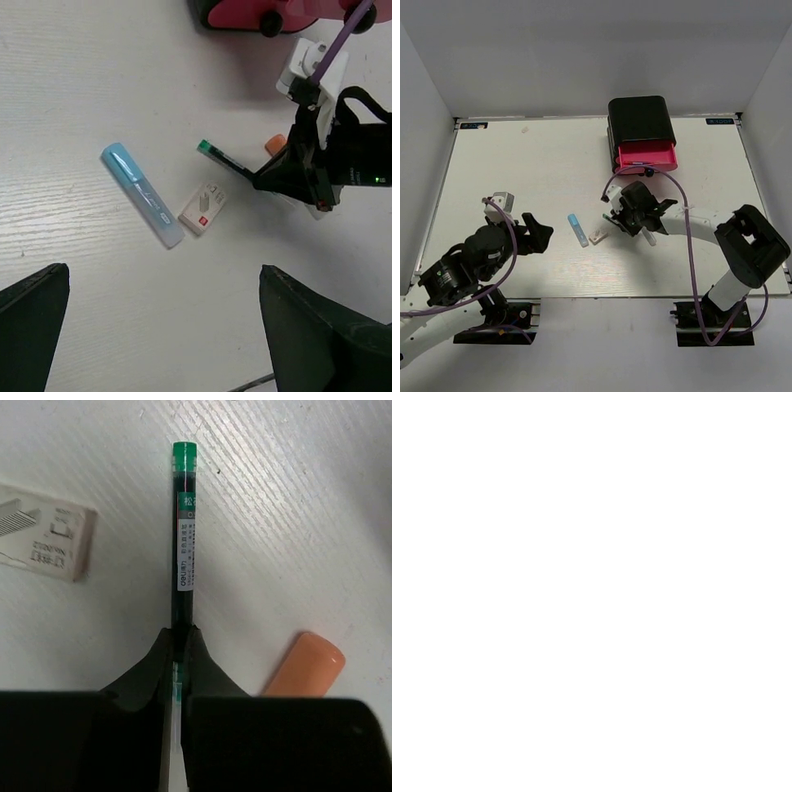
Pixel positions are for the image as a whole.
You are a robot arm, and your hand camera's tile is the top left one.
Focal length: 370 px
The forward offset of the light blue marker located at <142, 194> from the gripper's fingertips along the gripper's pointing direction is 18.0 centimeters.
